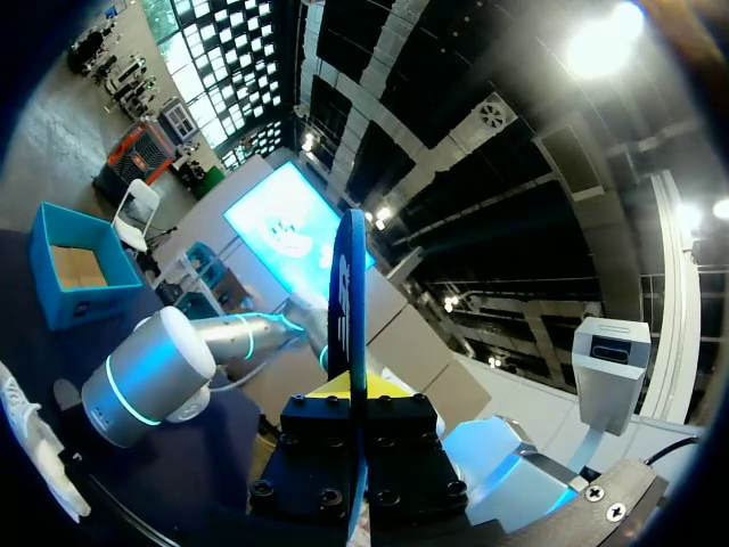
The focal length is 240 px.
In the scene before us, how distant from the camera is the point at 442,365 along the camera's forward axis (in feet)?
7.360

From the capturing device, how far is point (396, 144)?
6151 mm

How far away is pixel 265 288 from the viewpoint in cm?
201.4

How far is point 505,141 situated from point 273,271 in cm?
552.2

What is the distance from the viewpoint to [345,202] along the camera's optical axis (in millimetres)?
9713

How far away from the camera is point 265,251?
1.612 m

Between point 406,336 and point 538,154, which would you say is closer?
point 406,336

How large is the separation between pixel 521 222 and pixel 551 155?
2005 millimetres

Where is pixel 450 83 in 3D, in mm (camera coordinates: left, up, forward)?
(-1990, 4418, 3832)

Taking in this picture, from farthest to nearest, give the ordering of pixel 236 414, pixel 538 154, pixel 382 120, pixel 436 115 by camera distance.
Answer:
pixel 382 120 > pixel 436 115 > pixel 538 154 > pixel 236 414

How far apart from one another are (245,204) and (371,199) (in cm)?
759.5

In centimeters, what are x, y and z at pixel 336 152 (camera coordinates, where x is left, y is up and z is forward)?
(97.3, 478.2, 814.9)

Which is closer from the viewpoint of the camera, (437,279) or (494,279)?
(494,279)

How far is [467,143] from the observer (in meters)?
4.747

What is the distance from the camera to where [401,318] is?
7.223 ft

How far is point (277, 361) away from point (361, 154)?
7444 mm

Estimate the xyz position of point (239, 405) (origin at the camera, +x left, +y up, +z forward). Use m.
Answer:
(0.499, -0.512, 0.792)

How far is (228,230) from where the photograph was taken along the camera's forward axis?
2.120m

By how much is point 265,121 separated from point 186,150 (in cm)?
355.3

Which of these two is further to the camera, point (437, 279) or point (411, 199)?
point (437, 279)

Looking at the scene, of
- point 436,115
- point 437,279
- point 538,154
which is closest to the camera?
point 538,154

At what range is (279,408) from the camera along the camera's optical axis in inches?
76.52

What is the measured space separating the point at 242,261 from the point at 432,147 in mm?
5663
